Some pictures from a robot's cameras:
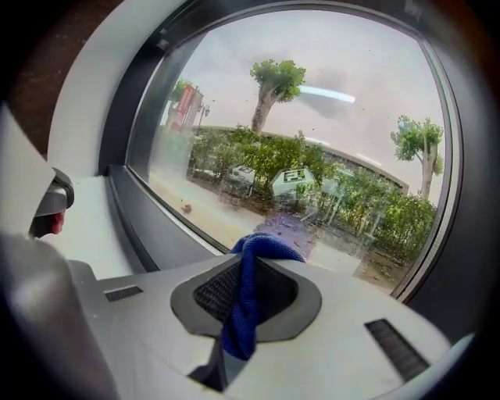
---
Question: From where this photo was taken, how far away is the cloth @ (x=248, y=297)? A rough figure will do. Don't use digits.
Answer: nine centimetres

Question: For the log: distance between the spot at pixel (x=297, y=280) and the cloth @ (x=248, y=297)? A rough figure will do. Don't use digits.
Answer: seven centimetres

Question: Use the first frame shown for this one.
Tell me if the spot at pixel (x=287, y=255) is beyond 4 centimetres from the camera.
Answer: yep

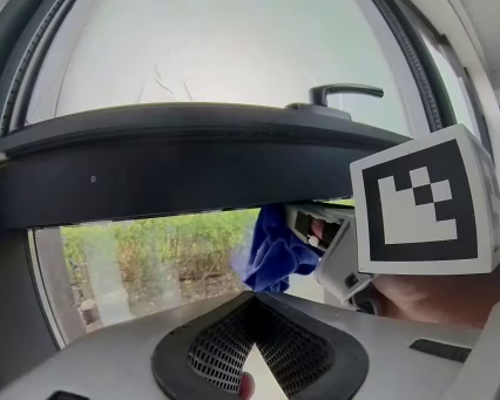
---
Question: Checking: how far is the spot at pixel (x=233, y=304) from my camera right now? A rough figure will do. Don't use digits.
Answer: nine centimetres

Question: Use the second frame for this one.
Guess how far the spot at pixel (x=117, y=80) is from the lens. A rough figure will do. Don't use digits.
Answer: nineteen centimetres

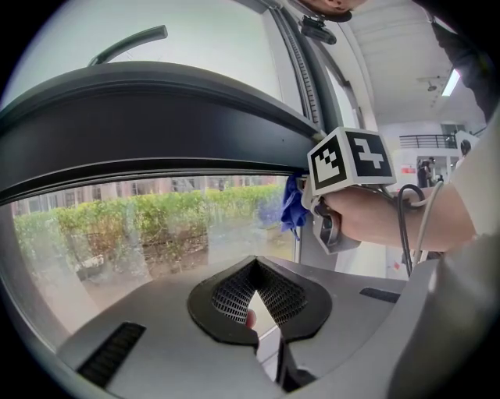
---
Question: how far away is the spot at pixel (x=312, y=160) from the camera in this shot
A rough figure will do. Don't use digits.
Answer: fifteen centimetres

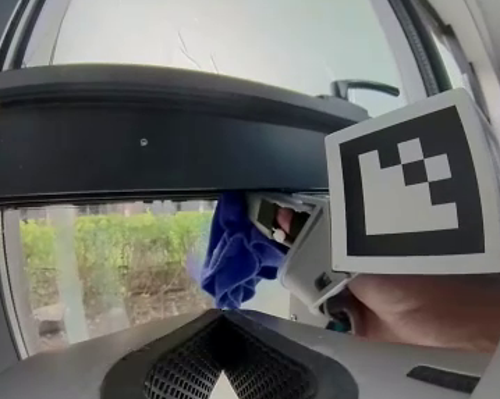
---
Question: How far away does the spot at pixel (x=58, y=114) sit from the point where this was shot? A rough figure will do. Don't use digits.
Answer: eleven centimetres

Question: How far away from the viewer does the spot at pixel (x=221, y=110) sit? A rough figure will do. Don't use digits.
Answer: seventeen centimetres

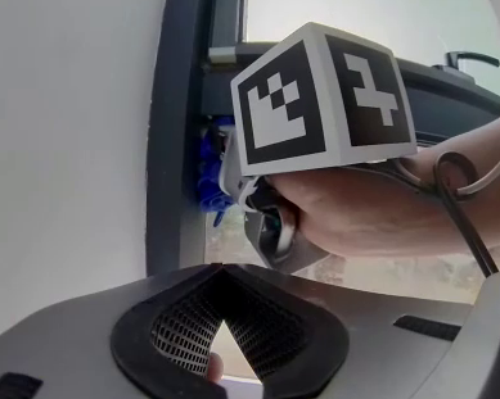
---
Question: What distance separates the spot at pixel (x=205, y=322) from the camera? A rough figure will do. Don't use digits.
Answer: ten centimetres

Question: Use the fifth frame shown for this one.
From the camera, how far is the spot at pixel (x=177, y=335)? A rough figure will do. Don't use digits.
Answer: seven centimetres

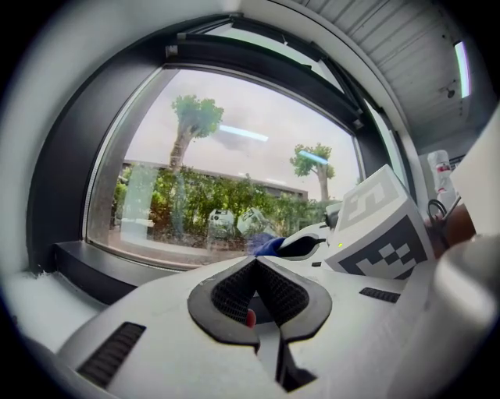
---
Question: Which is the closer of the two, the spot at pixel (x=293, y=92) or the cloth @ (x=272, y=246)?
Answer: the cloth @ (x=272, y=246)

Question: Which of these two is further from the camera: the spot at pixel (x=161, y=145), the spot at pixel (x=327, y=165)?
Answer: the spot at pixel (x=327, y=165)

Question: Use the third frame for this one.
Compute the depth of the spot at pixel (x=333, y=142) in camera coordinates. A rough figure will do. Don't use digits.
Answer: eleven centimetres

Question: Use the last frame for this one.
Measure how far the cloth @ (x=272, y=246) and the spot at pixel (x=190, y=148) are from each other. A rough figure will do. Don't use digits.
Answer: twenty-eight centimetres

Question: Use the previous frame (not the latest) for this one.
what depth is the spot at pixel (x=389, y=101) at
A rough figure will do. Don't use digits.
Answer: nine centimetres

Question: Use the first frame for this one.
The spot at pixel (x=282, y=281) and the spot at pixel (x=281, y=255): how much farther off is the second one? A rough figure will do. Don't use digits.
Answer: three centimetres

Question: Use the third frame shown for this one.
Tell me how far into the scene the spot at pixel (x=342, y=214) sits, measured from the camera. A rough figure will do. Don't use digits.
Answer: fourteen centimetres

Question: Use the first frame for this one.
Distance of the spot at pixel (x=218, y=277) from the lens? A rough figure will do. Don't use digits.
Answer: six centimetres

